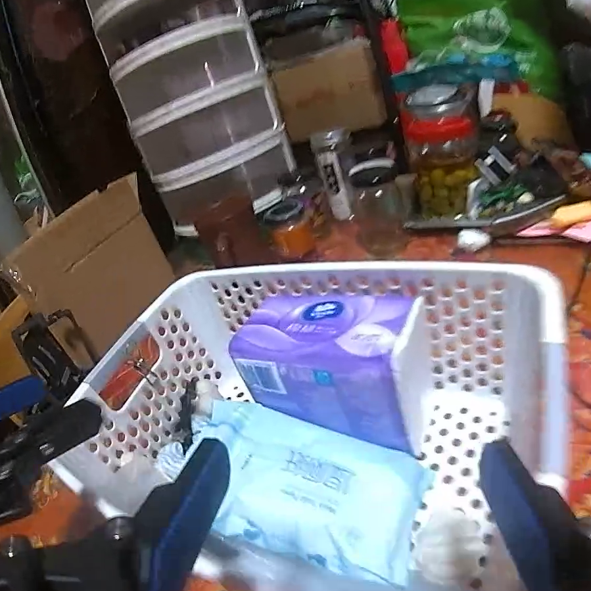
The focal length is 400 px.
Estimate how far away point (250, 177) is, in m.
0.567
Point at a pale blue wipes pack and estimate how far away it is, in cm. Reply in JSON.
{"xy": [334, 501], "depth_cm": 22.2}
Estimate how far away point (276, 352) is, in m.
0.250
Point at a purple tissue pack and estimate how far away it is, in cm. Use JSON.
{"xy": [309, 358], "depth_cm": 23.9}
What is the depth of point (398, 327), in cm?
23.3
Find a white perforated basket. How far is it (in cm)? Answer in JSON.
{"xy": [481, 361], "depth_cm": 27.9}
